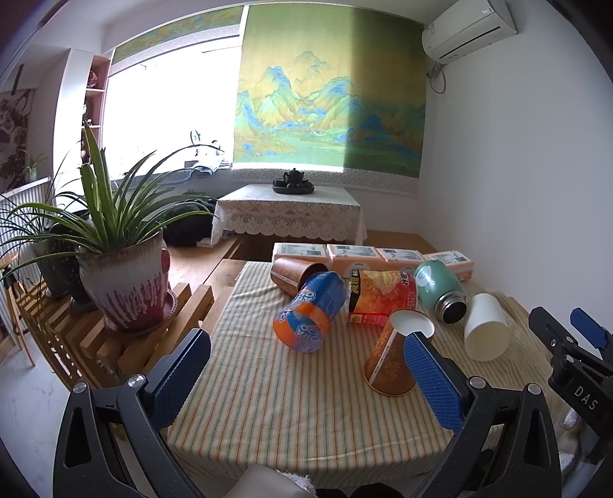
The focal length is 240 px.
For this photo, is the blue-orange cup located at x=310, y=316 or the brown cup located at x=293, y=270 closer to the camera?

The blue-orange cup sits closer.

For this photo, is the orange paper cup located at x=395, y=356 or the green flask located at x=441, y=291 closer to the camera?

The orange paper cup sits closer.

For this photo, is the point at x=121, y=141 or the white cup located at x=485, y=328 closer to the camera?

The white cup located at x=485, y=328 sits closer.

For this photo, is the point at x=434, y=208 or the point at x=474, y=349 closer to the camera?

The point at x=474, y=349 sits closer.

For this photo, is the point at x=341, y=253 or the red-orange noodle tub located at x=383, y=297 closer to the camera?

The red-orange noodle tub located at x=383, y=297 sits closer.

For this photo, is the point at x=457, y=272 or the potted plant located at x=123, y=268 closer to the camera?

The potted plant located at x=123, y=268 sits closer.

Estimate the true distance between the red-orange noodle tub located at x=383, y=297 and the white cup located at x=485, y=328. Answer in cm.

That's roughly 16.4 centimetres.

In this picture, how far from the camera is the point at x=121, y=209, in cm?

The camera is 27.4 centimetres from the point at x=121, y=209.

